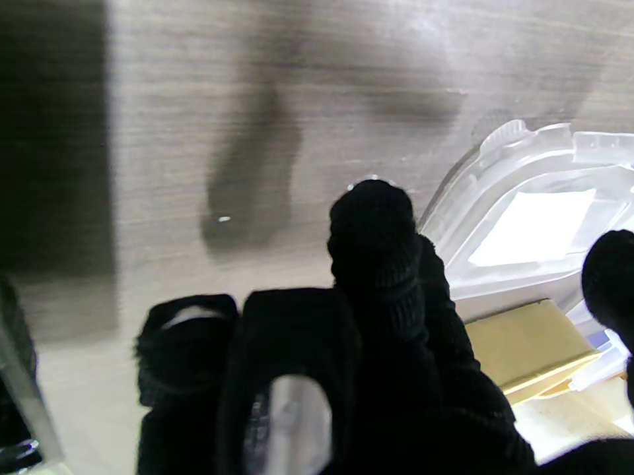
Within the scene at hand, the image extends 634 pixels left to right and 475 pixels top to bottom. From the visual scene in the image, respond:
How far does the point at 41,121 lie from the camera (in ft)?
0.28

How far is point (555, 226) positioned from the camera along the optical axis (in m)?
0.19

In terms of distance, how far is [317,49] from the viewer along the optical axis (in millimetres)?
88

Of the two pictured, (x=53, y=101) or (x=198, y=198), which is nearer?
(x=53, y=101)

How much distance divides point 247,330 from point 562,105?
0.14 metres

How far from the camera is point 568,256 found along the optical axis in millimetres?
219

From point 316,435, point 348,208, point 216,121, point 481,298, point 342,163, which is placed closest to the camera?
point 316,435

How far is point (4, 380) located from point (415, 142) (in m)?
0.13

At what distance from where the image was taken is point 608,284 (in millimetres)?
69

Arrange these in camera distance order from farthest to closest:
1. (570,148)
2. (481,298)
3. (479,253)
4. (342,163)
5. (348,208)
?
(481,298) > (479,253) > (570,148) > (342,163) > (348,208)

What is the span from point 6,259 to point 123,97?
0.06 meters

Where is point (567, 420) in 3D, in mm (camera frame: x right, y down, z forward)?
(355, 262, 471)

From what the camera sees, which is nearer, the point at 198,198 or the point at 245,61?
the point at 245,61

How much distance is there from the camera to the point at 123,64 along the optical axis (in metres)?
0.08

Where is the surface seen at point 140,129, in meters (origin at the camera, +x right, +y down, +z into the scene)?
(-0.042, -0.026, 0.092)

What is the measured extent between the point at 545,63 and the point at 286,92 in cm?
8.6

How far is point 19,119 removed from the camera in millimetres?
83

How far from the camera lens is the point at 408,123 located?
0.368 ft

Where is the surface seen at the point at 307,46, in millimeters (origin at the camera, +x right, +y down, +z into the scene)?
(-2, -46, 86)

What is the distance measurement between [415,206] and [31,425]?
0.14 meters

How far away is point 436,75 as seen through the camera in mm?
101

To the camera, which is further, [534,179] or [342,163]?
[534,179]

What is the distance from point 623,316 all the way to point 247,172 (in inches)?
3.90
